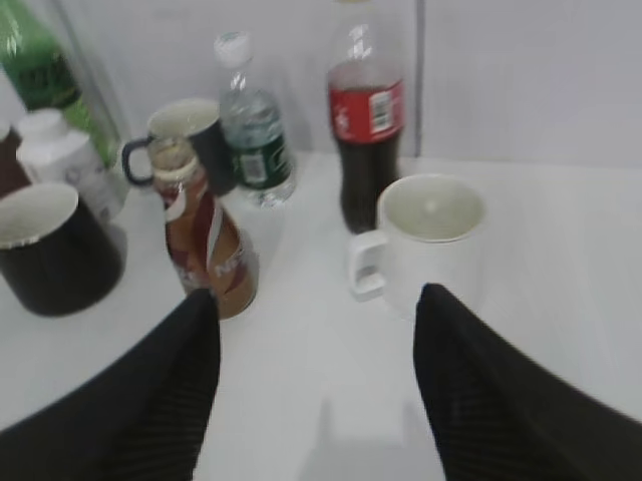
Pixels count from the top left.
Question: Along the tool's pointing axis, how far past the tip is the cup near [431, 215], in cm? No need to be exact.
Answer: 26cm

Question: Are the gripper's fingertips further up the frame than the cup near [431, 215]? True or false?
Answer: false

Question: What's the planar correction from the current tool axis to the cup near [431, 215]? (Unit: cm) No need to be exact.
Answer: 10cm to the right, 9cm down

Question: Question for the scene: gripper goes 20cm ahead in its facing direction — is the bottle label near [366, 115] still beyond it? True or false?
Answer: true

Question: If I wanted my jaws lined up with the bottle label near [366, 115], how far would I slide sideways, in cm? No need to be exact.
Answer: 4cm to the right

